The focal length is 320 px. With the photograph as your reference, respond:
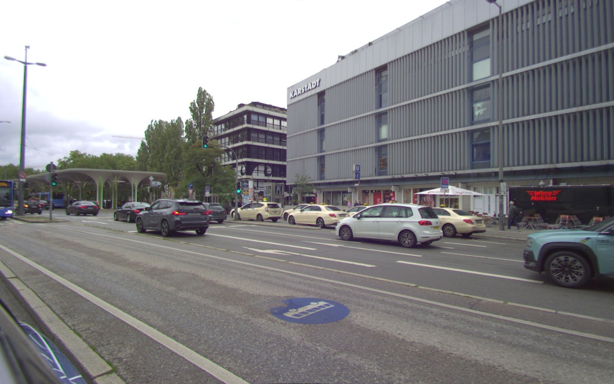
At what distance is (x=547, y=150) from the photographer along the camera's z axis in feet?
83.6

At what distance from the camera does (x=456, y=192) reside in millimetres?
24772

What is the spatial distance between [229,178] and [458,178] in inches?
1055

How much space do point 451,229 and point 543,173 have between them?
20.7 meters

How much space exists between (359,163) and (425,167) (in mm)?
9289

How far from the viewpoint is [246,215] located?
25.7 m

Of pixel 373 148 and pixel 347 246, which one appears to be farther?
pixel 373 148

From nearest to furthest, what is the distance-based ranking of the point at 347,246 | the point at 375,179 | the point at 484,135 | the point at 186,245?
the point at 186,245 → the point at 347,246 → the point at 484,135 → the point at 375,179

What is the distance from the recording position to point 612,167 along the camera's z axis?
2239cm

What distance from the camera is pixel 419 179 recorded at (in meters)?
34.7

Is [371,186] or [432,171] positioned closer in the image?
[432,171]

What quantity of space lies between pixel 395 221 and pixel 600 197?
16.1 m

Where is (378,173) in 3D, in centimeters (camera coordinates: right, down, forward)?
(935, -211, 3935)

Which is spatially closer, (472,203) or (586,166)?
(586,166)

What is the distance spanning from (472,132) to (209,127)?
5893 cm

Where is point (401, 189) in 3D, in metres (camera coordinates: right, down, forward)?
(11.69, -0.17, 37.75)

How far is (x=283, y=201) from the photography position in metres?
50.5

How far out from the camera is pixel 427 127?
33624 mm

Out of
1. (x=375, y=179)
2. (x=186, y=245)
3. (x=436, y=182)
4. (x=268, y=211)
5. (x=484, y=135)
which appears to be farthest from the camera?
(x=375, y=179)

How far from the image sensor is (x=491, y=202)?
97.8 feet

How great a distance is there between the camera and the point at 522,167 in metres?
26.1

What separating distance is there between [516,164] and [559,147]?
3006mm

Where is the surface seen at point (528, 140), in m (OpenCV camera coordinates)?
(18.68, -4.00, 26.36)
